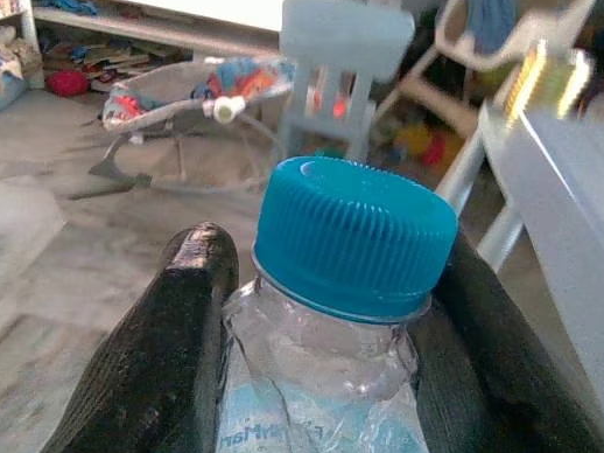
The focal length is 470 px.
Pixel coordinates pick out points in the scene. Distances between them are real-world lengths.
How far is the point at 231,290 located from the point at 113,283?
113.9cm

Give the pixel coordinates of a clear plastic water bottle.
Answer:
[313, 429]

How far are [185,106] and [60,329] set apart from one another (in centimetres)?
71.5

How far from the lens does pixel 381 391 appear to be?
8.0 centimetres

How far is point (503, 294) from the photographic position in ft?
0.233

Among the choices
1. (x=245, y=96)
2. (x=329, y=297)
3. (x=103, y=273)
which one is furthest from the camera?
(x=245, y=96)

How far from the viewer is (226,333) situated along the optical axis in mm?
81

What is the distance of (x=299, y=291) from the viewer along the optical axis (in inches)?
2.69

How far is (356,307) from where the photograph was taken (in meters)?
0.066

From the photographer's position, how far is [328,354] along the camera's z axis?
0.247ft

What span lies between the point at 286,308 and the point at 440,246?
24 millimetres

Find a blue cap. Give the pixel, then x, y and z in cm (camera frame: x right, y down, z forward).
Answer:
(353, 236), at (0.7, 0.1, 6.3)

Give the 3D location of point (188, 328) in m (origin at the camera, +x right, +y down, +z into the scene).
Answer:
(-0.015, 0.013, 0.061)

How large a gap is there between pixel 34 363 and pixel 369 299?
105.0 centimetres

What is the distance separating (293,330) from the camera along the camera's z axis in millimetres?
74

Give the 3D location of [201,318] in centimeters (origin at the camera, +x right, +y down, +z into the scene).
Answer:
(-1.4, 1.2, 6.4)

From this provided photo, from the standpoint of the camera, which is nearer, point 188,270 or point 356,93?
point 188,270

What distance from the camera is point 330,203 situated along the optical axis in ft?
0.208

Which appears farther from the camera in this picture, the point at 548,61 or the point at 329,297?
the point at 548,61
